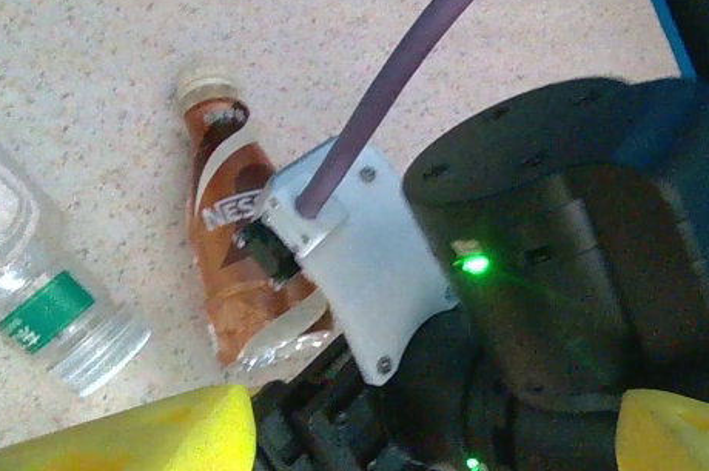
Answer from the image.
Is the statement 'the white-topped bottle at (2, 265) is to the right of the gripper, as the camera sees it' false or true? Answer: False.
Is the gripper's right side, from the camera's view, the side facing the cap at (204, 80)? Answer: No.
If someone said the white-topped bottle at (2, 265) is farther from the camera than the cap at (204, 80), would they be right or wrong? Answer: Wrong.
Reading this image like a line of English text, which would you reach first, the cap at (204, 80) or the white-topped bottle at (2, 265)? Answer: The white-topped bottle.
